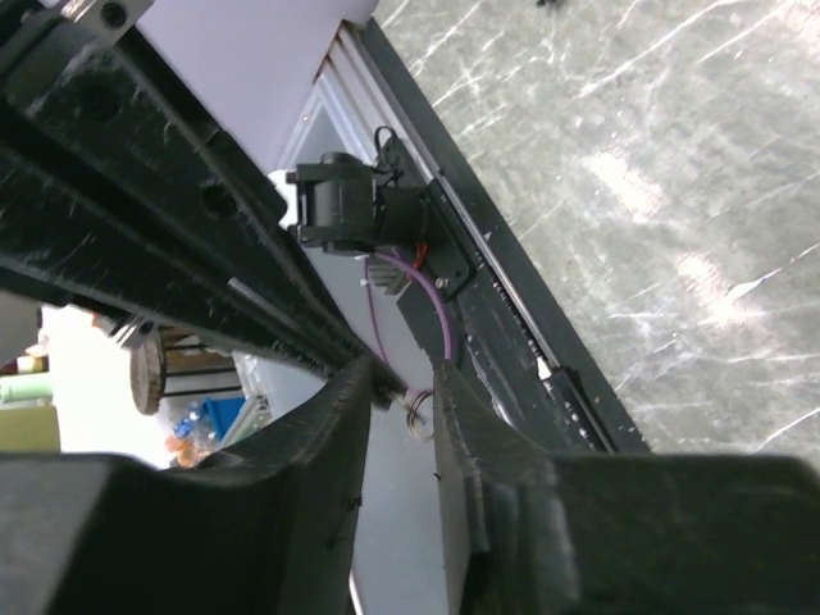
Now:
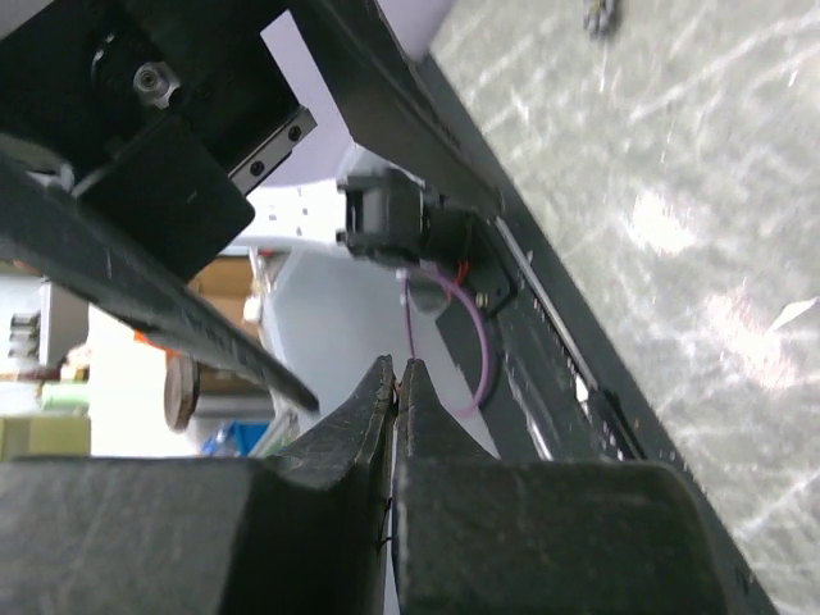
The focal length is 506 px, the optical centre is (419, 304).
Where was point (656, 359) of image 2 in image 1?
[613, 338]
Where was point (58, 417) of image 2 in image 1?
[20, 408]
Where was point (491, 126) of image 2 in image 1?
[441, 98]
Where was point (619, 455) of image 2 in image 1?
[581, 431]
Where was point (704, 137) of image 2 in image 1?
[653, 114]
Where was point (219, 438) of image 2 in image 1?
[193, 417]
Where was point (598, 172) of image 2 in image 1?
[551, 149]
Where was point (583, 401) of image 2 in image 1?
[545, 380]
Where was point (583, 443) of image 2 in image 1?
[547, 420]
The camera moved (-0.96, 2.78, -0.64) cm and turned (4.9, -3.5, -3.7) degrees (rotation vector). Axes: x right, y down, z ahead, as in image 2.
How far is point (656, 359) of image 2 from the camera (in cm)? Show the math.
Match in image 1: (613, 338)
Lens distortion: small
Corrected for the turn = (613, 338) rotated by (-4.9, 3.5, 3.7) degrees = (648, 397)
Shift in y = 397 − 359 = 38 px
Pixels from centre = 397 − 304 = 93 px
Depth = (focal length × move down − pixels from centre × move ahead) ÷ shift = (506 × 2.78 − 93 × (-0.64)) ÷ 38 = (1406.68 − (-59.52)) ÷ 38 = 1466.2 ÷ 38 = 38.6 cm
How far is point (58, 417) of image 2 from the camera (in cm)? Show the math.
Match in image 1: (20, 408)
Lens distortion: small
Corrected for the turn = (20, 408) rotated by (-4.9, 3.5, 3.7) degrees = (54, 424)
Shift in y = 424 − 417 = 7 px, too small to triangulate
Depth by eye ≈ 208.4 cm
